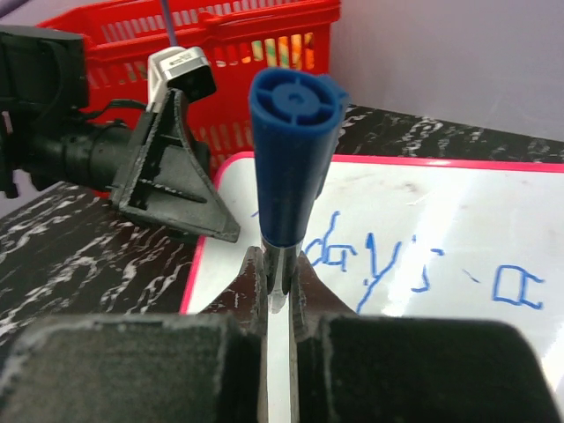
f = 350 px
farther from camera (the basket at pixel x=204, y=36 vs pixel x=186, y=298)	the basket at pixel x=204, y=36
distance between the marker at pixel x=291, y=168 and the basket at pixel x=204, y=36	39 centimeters
depth at the board at pixel x=458, y=203	23 centimeters
more distant of pixel x=499, y=278 / the marker at pixel x=291, y=168	pixel x=499, y=278
pixel x=436, y=342 distance from viewpoint	3 centimeters
pixel x=378, y=108 camera depth	68 centimeters
depth to pixel x=459, y=200	23 centimeters
